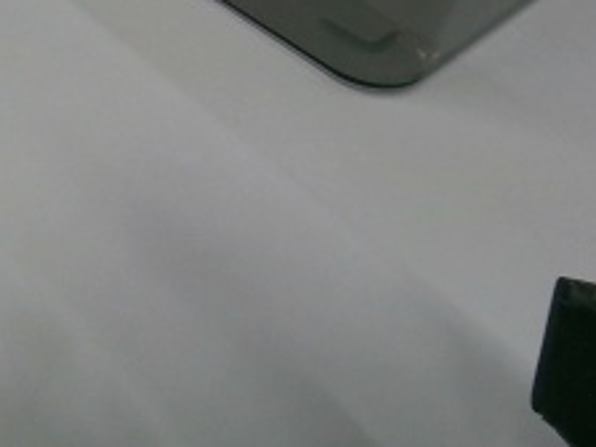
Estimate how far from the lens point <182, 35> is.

Approximately 19.3 centimeters.

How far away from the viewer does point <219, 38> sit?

Approximately 19.6 centimeters.

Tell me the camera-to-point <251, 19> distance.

Approximately 20.4 centimeters.

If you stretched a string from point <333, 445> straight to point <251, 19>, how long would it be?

Approximately 14.6 centimeters.

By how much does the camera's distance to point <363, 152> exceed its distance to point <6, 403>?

Approximately 6.3 centimeters.

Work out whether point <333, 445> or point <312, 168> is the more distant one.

Point <312, 168>.

